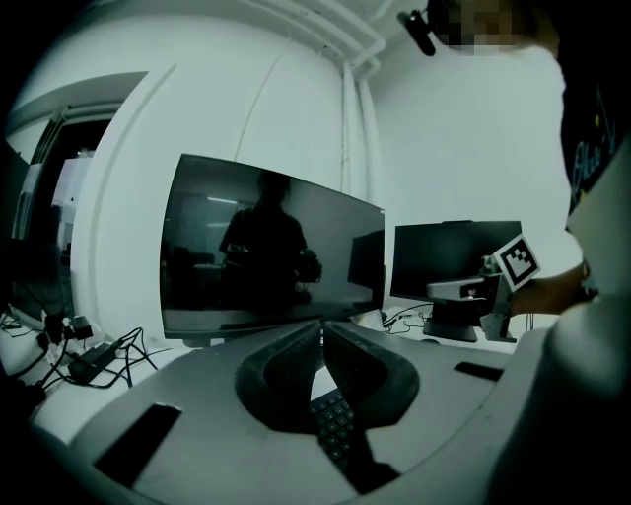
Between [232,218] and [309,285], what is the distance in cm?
22.7

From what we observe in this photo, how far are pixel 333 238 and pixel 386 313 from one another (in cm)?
57.7

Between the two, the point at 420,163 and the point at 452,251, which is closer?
the point at 452,251

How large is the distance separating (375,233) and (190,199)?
511 mm

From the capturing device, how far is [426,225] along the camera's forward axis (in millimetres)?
549

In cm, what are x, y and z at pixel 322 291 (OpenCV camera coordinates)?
(1.3, 10.4, 37.6)

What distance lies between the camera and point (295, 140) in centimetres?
59.9

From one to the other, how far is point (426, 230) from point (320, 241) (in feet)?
1.598

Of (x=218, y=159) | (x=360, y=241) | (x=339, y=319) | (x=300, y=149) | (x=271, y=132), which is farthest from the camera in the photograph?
(x=300, y=149)

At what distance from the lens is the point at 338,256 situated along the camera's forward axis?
403 mm

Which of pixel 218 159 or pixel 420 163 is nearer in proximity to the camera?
pixel 218 159

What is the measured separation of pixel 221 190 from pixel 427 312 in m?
0.965

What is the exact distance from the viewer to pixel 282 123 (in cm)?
56.0

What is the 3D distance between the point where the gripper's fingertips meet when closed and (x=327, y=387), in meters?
0.280

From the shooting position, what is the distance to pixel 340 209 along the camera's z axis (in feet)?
1.340

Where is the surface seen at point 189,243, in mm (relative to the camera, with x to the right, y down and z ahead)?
(-235, -15, 225)

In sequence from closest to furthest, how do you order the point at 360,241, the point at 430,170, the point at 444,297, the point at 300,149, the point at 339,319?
1. the point at 444,297
2. the point at 339,319
3. the point at 360,241
4. the point at 300,149
5. the point at 430,170

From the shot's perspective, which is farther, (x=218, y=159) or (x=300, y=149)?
(x=300, y=149)

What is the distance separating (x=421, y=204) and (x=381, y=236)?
22.09 inches

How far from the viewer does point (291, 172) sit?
58.9 centimetres

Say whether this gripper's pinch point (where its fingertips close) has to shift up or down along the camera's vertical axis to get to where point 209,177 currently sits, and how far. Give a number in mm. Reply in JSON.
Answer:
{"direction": "up", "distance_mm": 201}

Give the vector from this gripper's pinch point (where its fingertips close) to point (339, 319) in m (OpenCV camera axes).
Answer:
(0.055, 0.142, 0.294)

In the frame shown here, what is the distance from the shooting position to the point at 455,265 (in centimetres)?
44.9

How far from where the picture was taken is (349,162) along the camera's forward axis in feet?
2.225

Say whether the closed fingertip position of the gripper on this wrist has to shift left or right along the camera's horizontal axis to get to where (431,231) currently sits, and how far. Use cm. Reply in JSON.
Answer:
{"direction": "right", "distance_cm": 46.4}

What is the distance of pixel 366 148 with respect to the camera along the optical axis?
0.859 metres

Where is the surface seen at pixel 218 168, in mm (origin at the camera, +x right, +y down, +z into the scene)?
(-202, -169, 247)
